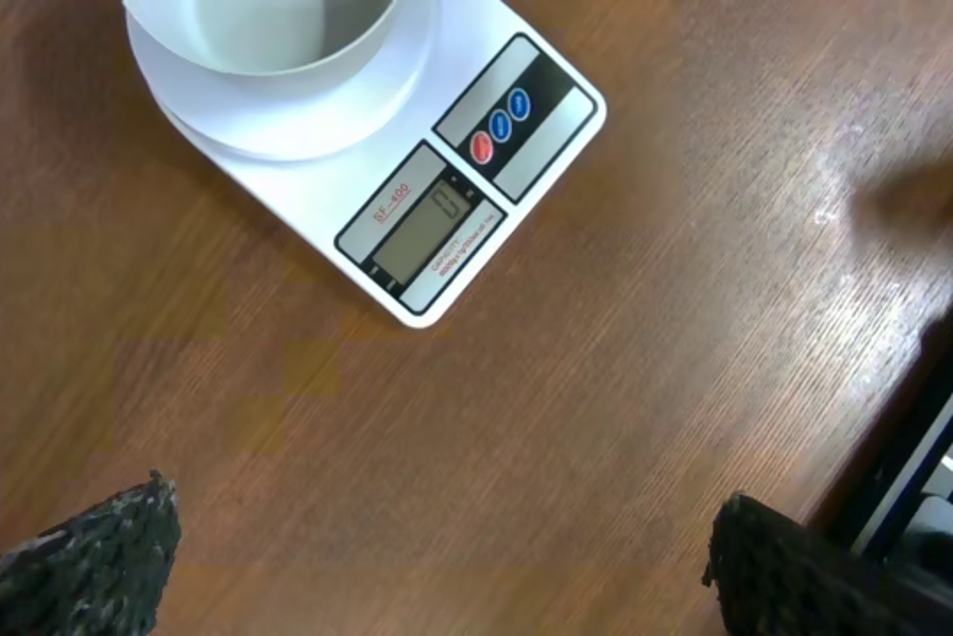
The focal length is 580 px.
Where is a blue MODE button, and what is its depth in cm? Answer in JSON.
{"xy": [517, 98], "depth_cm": 28.4}
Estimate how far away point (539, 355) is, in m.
0.296
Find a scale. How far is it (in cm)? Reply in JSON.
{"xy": [401, 161], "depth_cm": 27.8}
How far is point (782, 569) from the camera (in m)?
0.080
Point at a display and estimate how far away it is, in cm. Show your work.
Position in the image: (440, 212)
Edges: (388, 271), (457, 190)
Span in the image = √((457 − 388)² + (271 − 190)²) = 106 px
Real span ≈ 5.2 cm
Depth = focal length × real span ÷ span in the image = 580 × 5.2 ÷ 106 = 28.5 cm
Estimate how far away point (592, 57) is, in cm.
30.8
